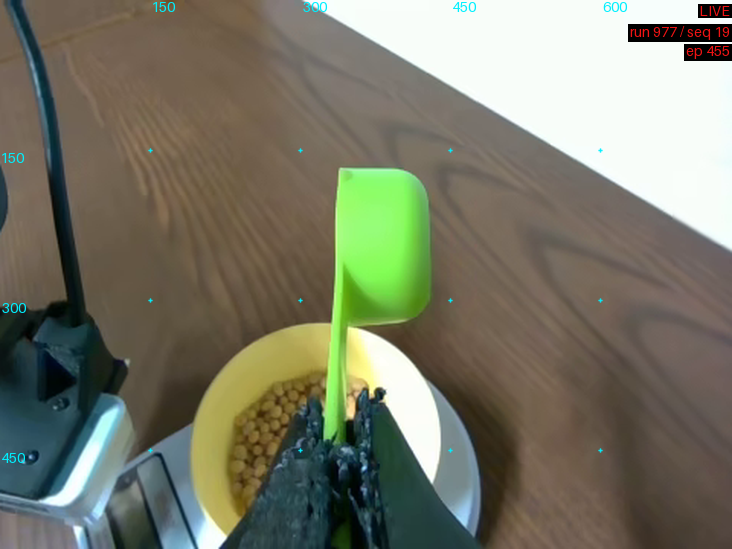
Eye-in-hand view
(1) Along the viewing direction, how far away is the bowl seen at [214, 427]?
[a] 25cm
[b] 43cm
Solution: a
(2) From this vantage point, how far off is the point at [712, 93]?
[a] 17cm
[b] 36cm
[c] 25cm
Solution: b
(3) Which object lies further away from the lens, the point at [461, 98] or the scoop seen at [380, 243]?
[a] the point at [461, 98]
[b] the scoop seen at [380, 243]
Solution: a
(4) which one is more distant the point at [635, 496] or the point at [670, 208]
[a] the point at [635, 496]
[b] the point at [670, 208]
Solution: b
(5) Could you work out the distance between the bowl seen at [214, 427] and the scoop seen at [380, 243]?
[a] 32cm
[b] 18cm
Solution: b
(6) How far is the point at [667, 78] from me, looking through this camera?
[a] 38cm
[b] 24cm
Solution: a
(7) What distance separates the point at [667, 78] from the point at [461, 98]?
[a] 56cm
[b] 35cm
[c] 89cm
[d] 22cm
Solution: d
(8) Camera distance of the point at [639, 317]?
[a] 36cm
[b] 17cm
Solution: a
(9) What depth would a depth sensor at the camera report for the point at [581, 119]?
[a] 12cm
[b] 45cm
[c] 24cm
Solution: b
